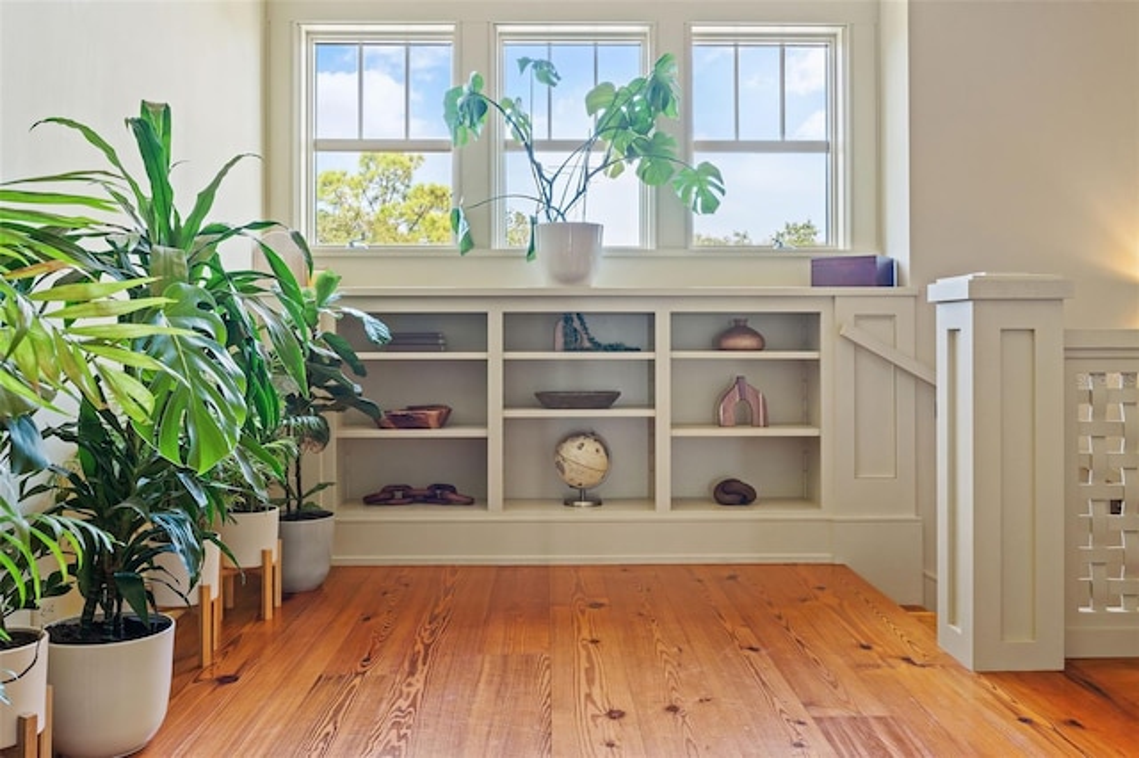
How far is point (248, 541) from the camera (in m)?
2.594
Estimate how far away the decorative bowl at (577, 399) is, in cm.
351.8
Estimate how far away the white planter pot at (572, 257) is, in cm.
352.7
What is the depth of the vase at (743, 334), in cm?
360.0
